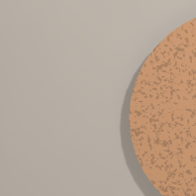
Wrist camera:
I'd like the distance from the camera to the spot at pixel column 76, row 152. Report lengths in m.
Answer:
About 0.238 m.
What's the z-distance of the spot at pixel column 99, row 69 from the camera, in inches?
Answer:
Estimated at 9.0 in.
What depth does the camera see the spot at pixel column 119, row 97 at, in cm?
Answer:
That's 22.9 cm.
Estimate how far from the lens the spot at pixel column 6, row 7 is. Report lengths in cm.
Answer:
Maybe 23.5 cm.
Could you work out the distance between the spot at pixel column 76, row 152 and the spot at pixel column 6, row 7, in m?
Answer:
Just about 0.069 m.
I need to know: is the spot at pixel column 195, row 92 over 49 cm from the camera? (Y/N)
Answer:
N
